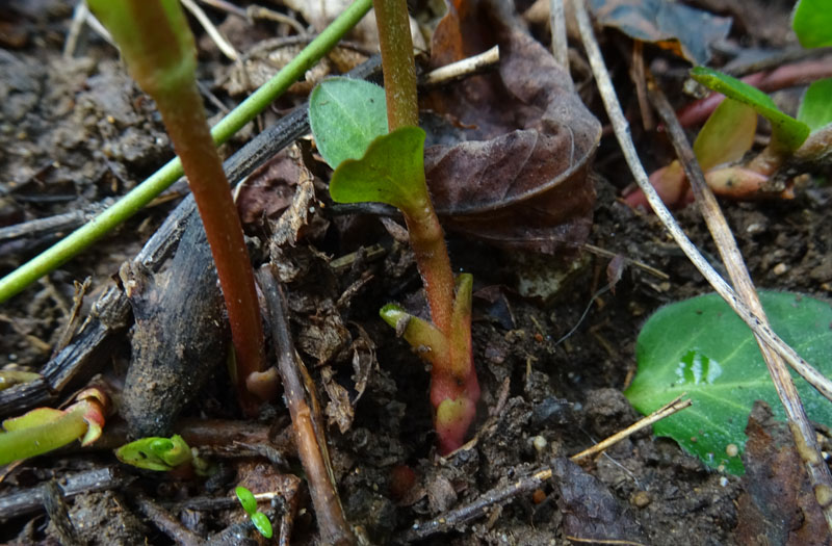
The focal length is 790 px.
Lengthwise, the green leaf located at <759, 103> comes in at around 18 mm.
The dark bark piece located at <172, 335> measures 12 mm across.
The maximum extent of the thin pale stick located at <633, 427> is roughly 17 mm.
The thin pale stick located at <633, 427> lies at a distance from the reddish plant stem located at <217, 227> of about 59 mm.
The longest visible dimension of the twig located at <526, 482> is 39 mm.
